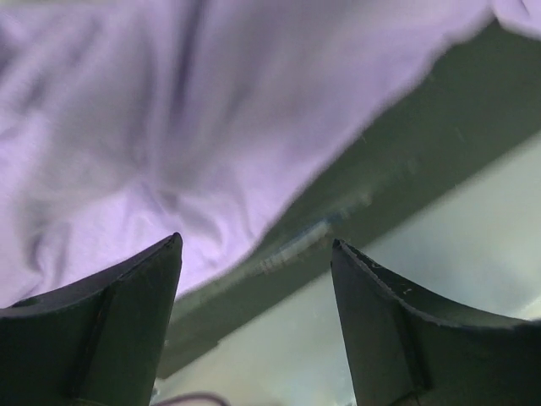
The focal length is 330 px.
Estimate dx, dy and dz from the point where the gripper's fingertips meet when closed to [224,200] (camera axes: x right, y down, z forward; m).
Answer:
(-0.019, -0.020, 0.038)

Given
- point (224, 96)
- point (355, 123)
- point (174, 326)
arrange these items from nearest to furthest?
point (224, 96)
point (355, 123)
point (174, 326)

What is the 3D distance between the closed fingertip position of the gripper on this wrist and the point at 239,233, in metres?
0.056

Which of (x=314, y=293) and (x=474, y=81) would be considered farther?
(x=314, y=293)

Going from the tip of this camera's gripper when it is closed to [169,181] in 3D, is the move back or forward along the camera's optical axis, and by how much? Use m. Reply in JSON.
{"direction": "forward", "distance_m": 0.022}

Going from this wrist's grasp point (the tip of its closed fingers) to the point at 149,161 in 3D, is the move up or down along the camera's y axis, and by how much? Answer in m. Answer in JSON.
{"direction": "up", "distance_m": 0.039}

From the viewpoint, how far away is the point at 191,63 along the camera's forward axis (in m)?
0.138

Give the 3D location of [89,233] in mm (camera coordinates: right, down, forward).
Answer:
(-97, 15, 177)

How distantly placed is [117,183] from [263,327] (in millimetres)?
191

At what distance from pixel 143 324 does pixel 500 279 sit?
1.346 feet

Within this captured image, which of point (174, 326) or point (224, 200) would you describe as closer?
point (224, 200)

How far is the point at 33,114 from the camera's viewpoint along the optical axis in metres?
0.132

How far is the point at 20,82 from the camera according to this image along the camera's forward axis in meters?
0.124

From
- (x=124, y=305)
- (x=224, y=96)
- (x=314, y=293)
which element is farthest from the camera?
(x=314, y=293)

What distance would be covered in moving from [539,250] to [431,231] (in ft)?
0.602

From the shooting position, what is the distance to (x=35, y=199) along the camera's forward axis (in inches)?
6.12

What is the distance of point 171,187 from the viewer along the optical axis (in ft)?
0.571

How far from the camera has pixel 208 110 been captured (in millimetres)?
154

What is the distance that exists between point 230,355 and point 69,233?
0.200 meters

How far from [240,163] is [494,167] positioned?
0.196m

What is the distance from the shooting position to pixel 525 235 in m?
0.332

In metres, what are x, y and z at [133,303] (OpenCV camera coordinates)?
(-0.041, 0.029, 0.098)

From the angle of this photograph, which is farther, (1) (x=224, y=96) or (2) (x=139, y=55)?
(1) (x=224, y=96)

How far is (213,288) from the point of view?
9.31 inches

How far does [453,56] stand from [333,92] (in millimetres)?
69

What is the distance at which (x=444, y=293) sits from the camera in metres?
0.362

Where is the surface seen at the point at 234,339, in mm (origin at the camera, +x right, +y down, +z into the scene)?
(-31, 119, 293)
